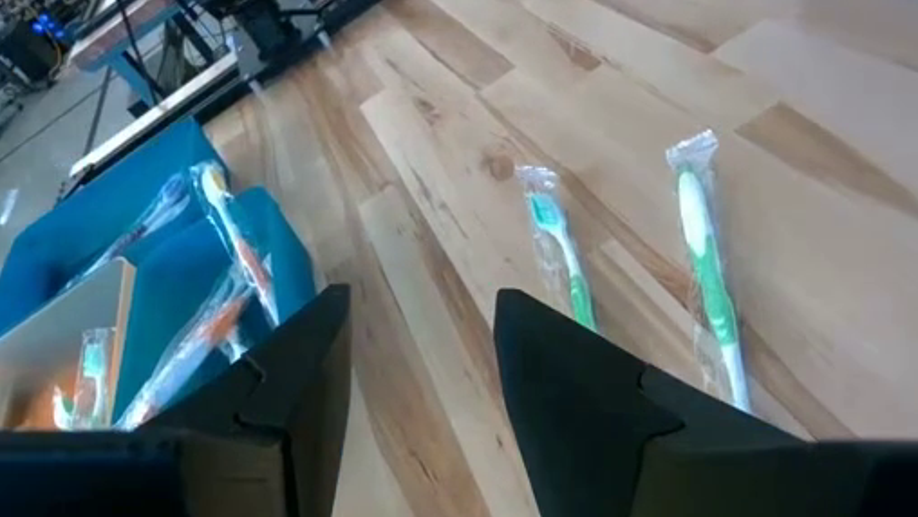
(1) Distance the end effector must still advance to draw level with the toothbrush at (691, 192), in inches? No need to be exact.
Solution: About 8 inches, forward only.
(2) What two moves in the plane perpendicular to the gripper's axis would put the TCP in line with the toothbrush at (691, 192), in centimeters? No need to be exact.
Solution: Move the gripper 16 centimeters right and 4 centimeters down.
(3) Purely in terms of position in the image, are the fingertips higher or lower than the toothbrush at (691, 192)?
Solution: The fingertips are lower in the image.
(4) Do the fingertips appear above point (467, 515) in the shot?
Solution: Yes.
